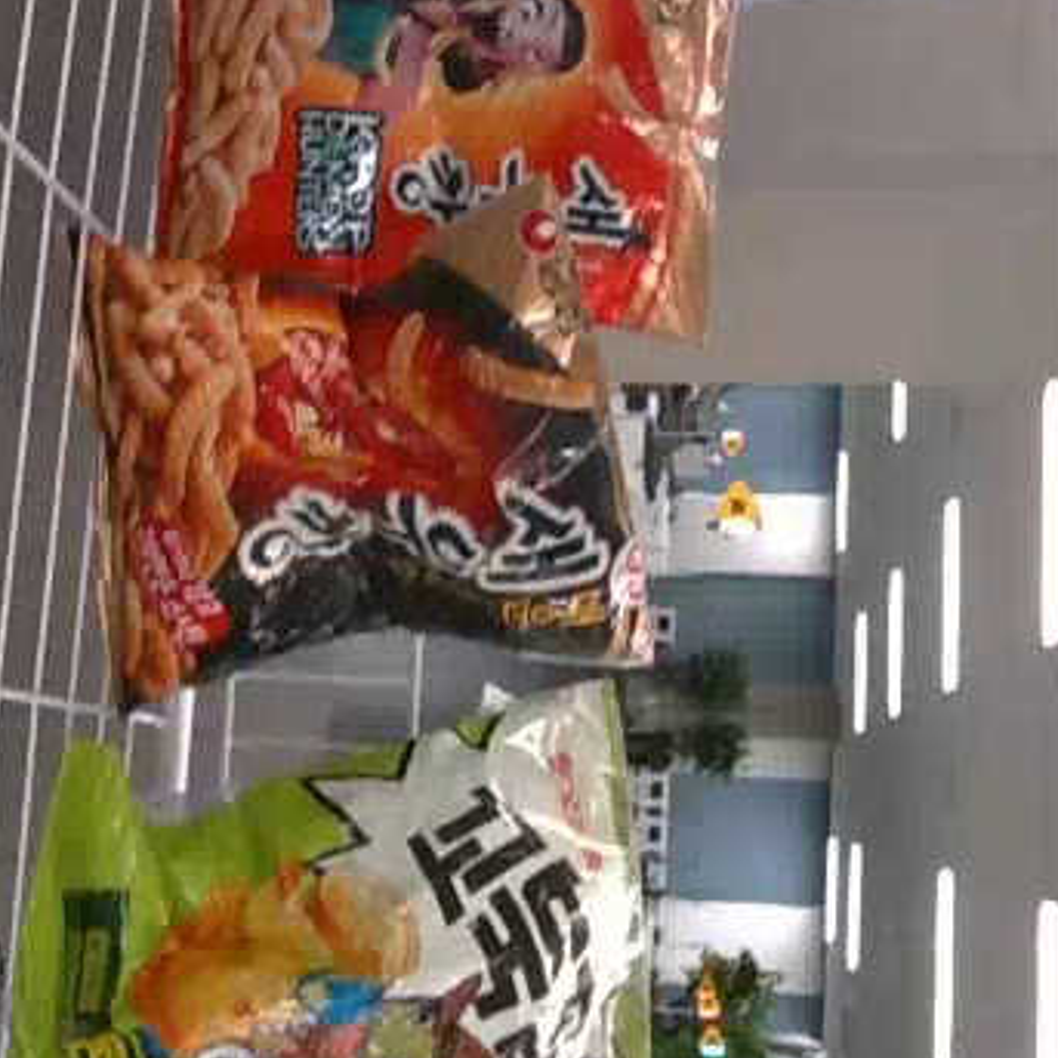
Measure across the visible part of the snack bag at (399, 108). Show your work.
Real span ≈ 20.6 cm
Opposite edges: (171, 96), (716, 126)
Span in pixels = √((716 - 171)² + (126 - 96)²) = 546 px
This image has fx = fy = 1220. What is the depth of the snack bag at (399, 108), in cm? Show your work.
Distance from the camera = focal length × real span / span in pixels = 1220 × 20.6 / 546 = 46.0 cm
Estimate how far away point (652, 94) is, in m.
0.450
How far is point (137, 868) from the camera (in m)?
0.407
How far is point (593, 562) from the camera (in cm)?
41.1
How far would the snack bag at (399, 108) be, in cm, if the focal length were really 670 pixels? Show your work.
Distance from the camera = focal length × real span / span in pixels = 670 × 20.6 / 546 = 25.3 cm
